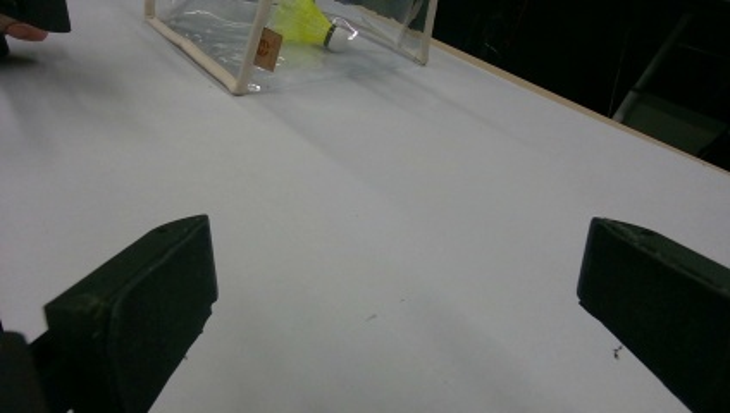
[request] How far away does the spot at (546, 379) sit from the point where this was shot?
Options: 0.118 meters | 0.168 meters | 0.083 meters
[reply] 0.168 meters
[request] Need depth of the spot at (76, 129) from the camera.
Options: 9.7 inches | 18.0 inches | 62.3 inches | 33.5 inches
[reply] 9.7 inches
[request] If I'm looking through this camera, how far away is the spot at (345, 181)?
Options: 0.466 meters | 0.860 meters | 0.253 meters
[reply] 0.253 meters
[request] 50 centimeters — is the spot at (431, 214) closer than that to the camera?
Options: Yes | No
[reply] Yes
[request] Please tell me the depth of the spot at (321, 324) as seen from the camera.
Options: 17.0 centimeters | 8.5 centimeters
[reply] 17.0 centimeters
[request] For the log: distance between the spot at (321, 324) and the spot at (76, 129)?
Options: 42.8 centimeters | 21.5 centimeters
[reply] 21.5 centimeters
